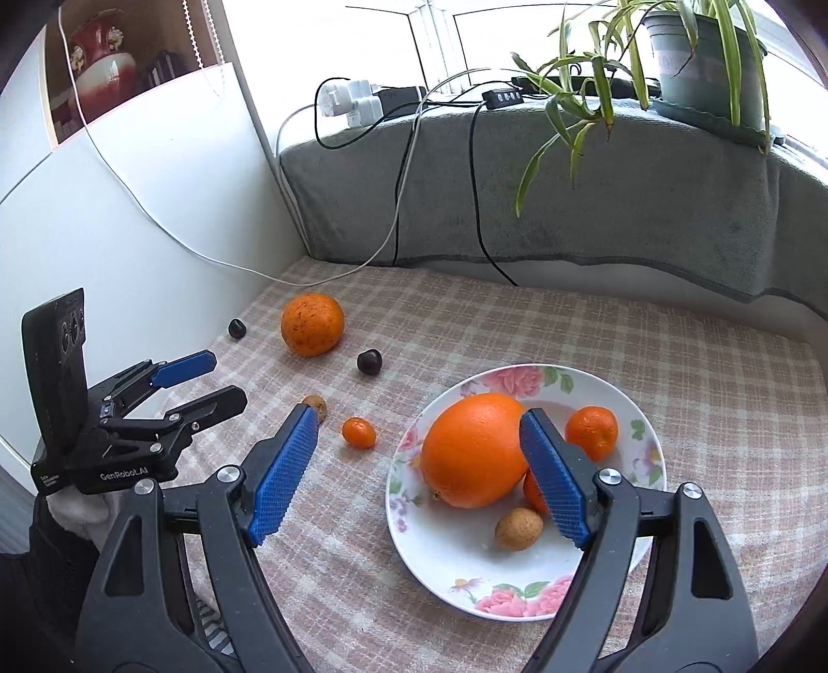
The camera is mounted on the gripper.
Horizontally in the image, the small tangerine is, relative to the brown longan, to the left.
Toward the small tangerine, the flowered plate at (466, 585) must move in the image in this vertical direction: up.
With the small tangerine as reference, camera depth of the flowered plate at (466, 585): closer.
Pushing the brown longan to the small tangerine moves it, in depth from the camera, farther
